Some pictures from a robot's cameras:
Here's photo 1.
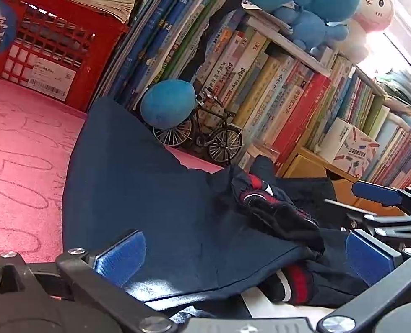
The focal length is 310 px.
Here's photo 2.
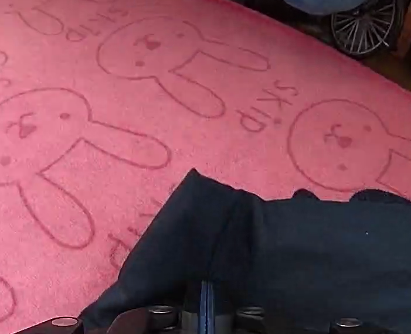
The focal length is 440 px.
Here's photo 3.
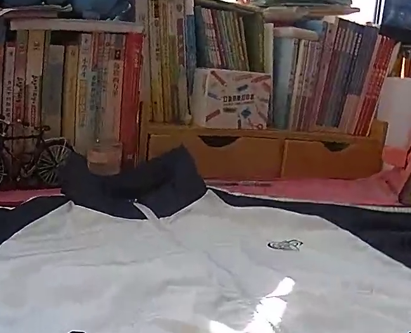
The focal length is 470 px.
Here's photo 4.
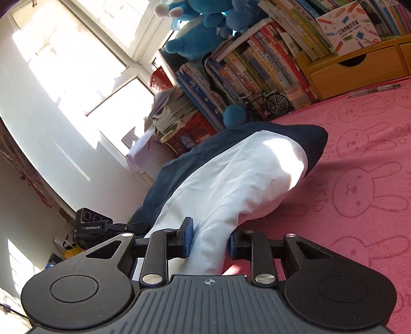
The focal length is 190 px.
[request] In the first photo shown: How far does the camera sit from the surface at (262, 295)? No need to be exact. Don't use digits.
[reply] twenty-three centimetres
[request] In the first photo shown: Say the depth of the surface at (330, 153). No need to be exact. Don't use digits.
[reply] sixty-one centimetres
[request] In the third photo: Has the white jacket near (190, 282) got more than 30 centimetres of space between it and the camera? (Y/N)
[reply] Y
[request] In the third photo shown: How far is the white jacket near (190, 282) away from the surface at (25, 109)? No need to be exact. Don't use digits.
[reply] forty centimetres
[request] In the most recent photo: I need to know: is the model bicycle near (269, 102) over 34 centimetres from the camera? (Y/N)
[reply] Y
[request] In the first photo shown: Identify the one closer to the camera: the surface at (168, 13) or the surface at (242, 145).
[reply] the surface at (168, 13)
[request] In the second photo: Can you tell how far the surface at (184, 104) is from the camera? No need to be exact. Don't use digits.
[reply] twenty-four centimetres
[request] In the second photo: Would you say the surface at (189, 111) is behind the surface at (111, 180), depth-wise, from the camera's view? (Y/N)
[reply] Y
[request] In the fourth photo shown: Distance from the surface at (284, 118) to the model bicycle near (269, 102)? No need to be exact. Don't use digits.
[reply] seven centimetres
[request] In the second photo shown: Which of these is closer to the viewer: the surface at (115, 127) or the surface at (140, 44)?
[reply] the surface at (115, 127)
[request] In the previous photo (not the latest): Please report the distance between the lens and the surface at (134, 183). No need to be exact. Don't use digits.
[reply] sixty-four centimetres
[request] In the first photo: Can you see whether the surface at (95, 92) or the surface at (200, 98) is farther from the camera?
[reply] the surface at (200, 98)
